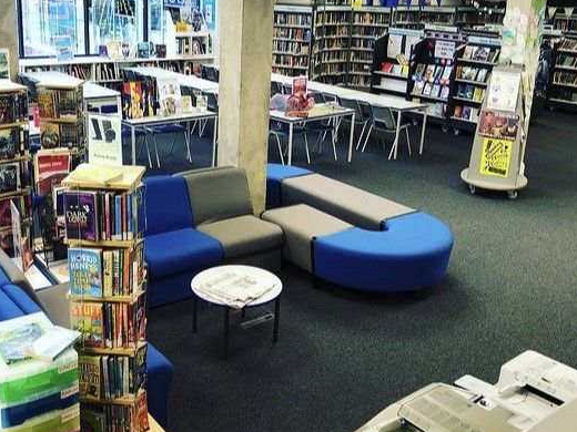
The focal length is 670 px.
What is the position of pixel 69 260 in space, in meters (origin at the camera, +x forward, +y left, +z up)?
(3.34, 1.10, -0.22)

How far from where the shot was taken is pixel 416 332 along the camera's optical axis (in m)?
5.70

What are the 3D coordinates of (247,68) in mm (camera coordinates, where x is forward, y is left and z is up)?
(6827, 418, 1530)

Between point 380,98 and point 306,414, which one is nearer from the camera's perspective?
point 306,414

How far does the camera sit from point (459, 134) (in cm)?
1338

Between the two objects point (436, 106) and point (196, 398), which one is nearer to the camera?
point (196, 398)

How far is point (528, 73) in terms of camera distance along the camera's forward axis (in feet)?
32.0

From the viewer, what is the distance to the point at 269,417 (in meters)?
4.52

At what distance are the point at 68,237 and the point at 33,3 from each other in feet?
39.6

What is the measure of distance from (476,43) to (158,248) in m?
9.12

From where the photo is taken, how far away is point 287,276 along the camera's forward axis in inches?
260

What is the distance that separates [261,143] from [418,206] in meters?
2.62

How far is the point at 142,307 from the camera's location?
355 cm

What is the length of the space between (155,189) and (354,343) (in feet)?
7.54

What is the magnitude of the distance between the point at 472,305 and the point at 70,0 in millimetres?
11318

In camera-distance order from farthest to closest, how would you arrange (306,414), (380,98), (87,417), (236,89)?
(380,98) → (236,89) → (306,414) → (87,417)

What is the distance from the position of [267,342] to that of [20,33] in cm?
1029

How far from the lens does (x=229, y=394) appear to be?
4729 mm

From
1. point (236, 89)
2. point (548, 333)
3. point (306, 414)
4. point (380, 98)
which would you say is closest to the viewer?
point (306, 414)

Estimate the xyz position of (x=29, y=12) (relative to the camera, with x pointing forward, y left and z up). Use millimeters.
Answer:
(13455, 5319, 4177)

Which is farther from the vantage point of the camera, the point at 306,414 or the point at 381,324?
the point at 381,324

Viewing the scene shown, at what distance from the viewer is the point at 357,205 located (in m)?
6.97

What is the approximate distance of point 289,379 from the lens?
16.3 feet
